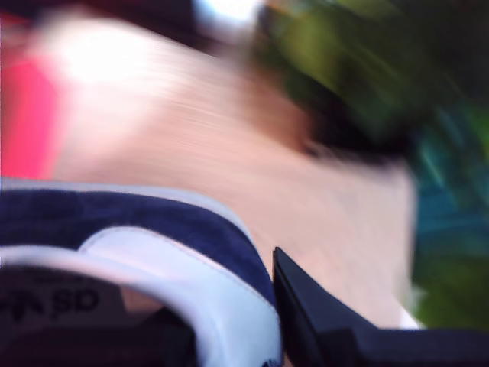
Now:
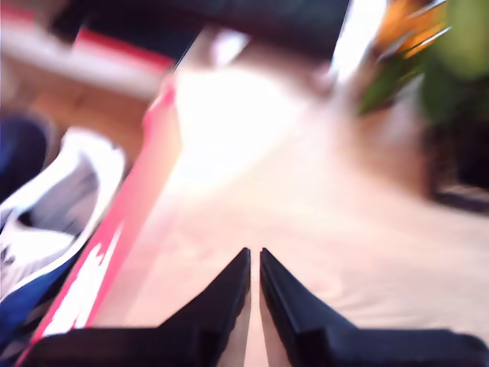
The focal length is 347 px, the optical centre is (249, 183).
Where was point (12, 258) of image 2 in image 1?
out of view
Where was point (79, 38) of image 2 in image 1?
out of view
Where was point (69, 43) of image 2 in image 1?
out of view
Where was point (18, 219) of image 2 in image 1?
out of view
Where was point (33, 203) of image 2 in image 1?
out of view
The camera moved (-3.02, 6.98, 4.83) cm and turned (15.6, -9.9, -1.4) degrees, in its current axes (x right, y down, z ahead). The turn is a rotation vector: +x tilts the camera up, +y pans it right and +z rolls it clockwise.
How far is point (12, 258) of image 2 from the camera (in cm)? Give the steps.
Same point in image 1: out of view, so can't triangulate
Depth by eye ~ 23.6 cm
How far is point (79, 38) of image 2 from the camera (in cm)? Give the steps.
Same point in image 1: out of view, so can't triangulate
Depth by eye ~ 28.1 cm
